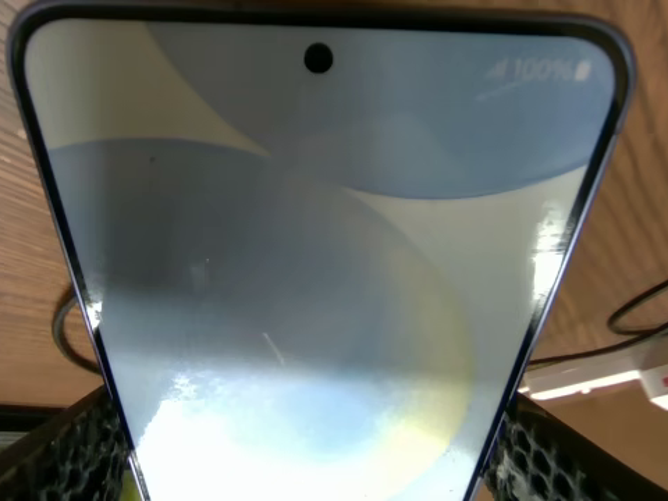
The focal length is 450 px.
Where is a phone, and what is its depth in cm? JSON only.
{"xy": [323, 166], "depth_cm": 6.4}
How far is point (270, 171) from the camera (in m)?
0.065
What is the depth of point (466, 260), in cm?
6.9
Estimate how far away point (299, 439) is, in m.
0.091
